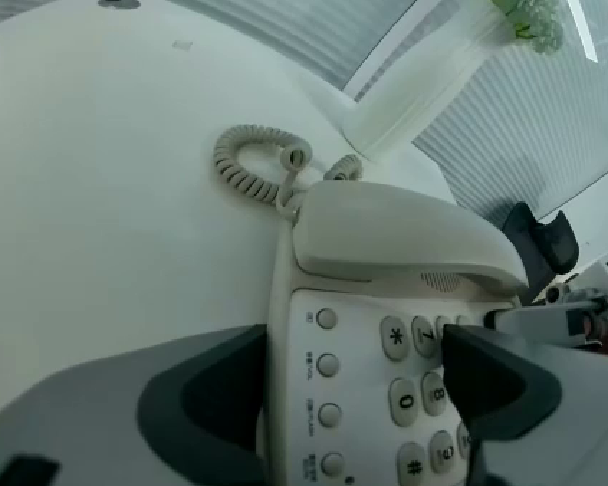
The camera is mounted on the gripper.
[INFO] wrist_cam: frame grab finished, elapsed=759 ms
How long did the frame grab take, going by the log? 759 ms
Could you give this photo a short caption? A corded push-button phone sits on a white tabletop beneath a robot gripper.
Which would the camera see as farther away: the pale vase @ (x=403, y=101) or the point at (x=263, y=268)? the pale vase @ (x=403, y=101)
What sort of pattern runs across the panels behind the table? They are covered in narrow parallel lines, like the slats of blinds.
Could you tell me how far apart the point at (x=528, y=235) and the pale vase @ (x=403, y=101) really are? 86.5 centimetres
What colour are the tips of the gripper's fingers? The fingertips are black.
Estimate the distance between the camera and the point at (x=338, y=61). 32.8 centimetres
